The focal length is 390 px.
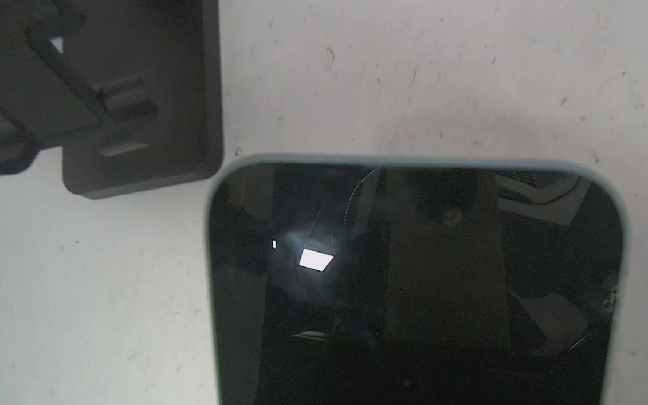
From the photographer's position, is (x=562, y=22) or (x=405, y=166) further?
(x=562, y=22)

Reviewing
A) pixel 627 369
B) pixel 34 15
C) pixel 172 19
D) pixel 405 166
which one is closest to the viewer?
pixel 405 166

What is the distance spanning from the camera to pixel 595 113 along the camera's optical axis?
0.117 meters

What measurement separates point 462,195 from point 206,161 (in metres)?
0.122

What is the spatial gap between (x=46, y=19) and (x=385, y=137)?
0.326 feet

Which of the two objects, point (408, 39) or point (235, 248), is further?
point (408, 39)

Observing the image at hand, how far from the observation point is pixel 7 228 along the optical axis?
20.4 centimetres

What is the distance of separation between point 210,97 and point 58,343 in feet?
0.390

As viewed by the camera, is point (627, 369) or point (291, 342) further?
point (627, 369)

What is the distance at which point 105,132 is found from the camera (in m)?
0.150

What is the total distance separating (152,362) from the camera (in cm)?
15.9

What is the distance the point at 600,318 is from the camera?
53mm

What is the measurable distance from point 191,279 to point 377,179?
0.393ft

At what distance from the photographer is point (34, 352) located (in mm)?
183

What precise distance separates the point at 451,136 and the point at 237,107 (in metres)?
0.087

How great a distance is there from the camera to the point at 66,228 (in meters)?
0.191

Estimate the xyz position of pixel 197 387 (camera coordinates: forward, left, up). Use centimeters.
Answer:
(14.9, 4.8, -6.8)

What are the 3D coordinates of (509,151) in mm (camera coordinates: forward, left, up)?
(124, -63, 16)

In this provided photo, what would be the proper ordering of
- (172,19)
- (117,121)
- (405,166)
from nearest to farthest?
1. (405,166)
2. (117,121)
3. (172,19)

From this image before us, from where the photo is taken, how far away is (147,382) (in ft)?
0.518

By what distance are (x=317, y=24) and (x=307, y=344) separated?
0.431ft

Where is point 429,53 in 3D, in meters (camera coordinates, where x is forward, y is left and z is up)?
(0.143, -0.039, 0.049)

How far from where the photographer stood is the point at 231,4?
18.2 cm
